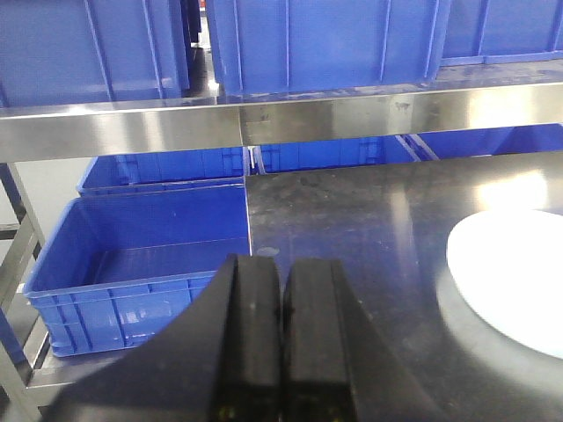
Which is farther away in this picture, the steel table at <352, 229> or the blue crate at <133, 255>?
The blue crate

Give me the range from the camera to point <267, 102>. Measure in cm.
54.5 centimeters

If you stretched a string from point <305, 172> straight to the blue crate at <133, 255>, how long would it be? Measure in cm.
69.8 centimeters

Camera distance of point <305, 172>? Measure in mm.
598 millimeters

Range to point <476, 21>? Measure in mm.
689 millimeters

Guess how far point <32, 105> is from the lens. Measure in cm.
56.8 centimeters

